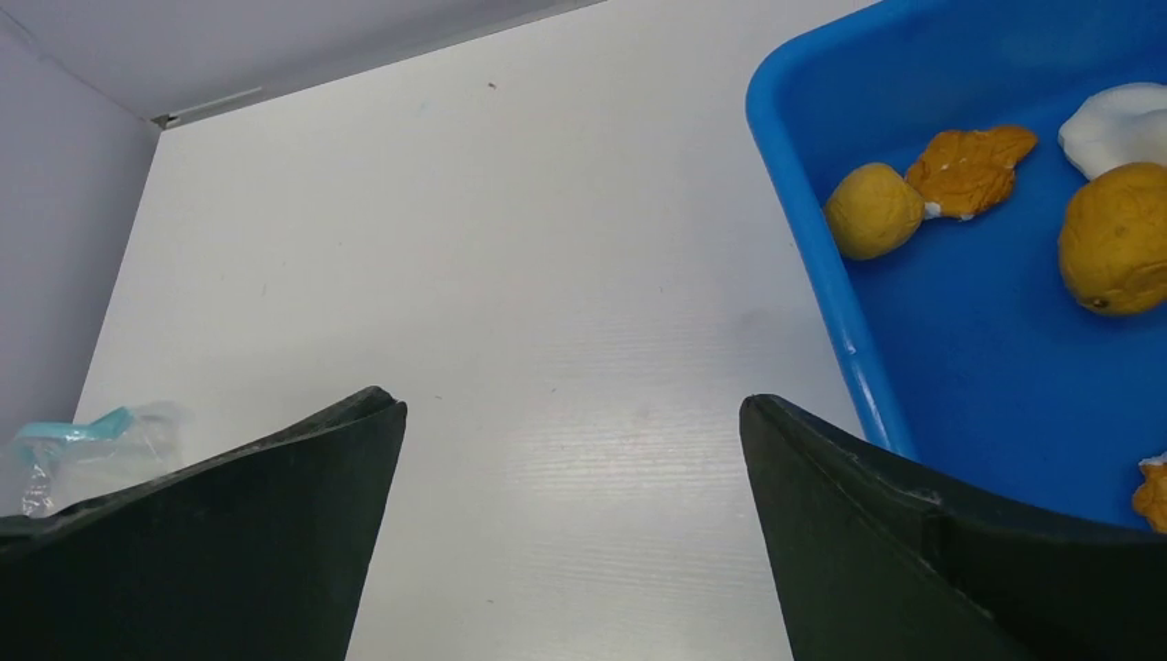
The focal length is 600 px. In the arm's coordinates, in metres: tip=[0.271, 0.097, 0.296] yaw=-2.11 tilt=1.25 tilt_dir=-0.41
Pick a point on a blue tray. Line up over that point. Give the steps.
Blue tray: pixel (1006, 386)
Going straight down, the gripper lands at: (730, 492)
Offset right in the picture: about 0.172 m
Offset up in the picture: about 0.057 m
Picture right, in the arm's axes = (cos(yaw), sin(yaw)) = (cos(-2.11), sin(-2.11)) = (-0.513, -0.858)
Picture up, in the arm's axes = (-sin(yaw), cos(yaw)) = (0.858, -0.513)
Move = offset right * picture right + offset up * picture up = 0.172 * (-0.513, -0.858) + 0.057 * (0.858, -0.513) = (-0.039, -0.177) m
Target = tip + move = (0.271, 0.097) + (-0.039, -0.177) = (0.232, -0.080) m
Length of the move = sqrt((-0.039)^2 + (-0.177)^2) = 0.181 m
Lined up already (within 0.02 m)? 0.181 >= 0.02, so no
